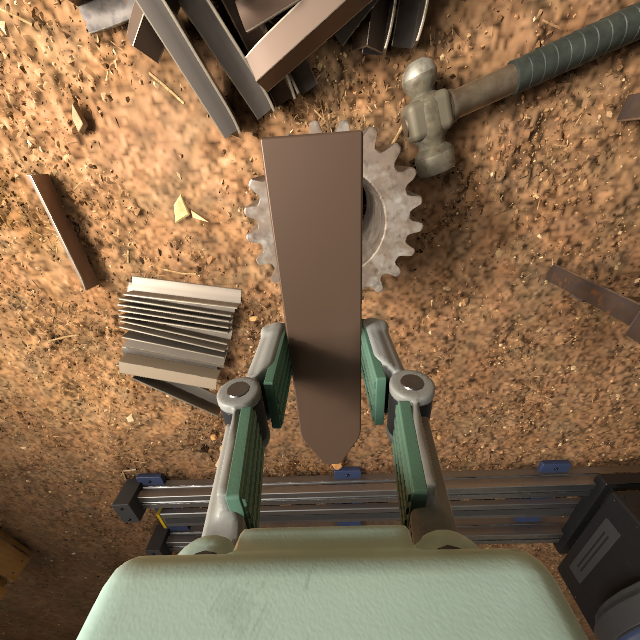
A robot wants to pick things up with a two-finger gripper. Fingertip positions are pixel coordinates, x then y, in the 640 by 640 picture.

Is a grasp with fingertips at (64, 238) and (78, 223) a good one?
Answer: Yes

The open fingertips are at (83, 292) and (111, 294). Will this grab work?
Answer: No

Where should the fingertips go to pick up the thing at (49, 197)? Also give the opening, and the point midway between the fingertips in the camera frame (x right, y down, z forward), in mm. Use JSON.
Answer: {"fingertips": [[42, 205], [83, 222]], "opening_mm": 51, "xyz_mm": [-340, -140, 388]}

